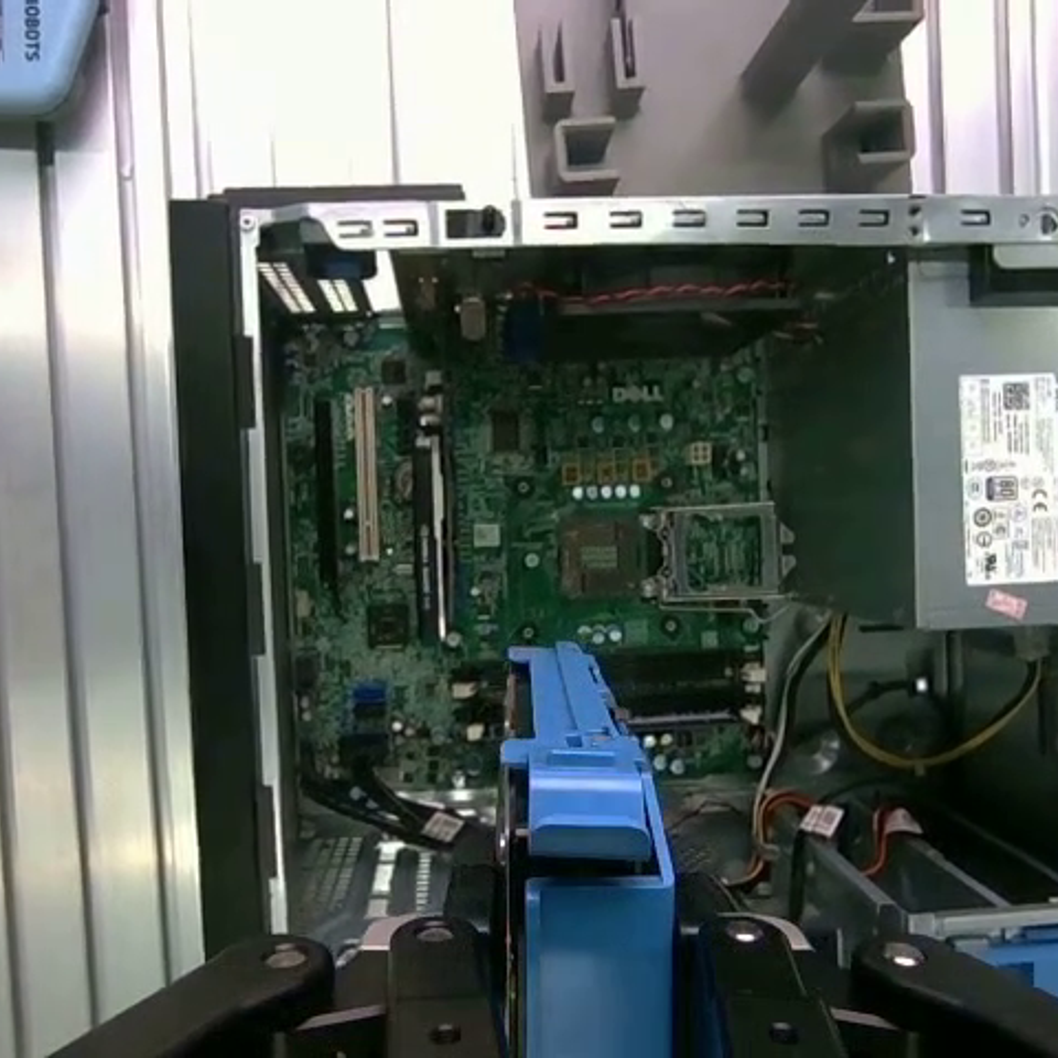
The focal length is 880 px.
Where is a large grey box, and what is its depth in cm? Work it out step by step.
Pixel: (946, 424)
Edges: (936, 257), (952, 626)
Apparent size = √((952 - 936)² + (626 - 257)²) = 369 px
Physical size ≈ 13.6 cm
Depth = focal length × physical size / apparent size = 880 × 13.6 / 369 = 32.4 cm
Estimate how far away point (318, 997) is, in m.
0.10
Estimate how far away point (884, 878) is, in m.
0.39
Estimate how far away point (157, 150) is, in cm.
45.4
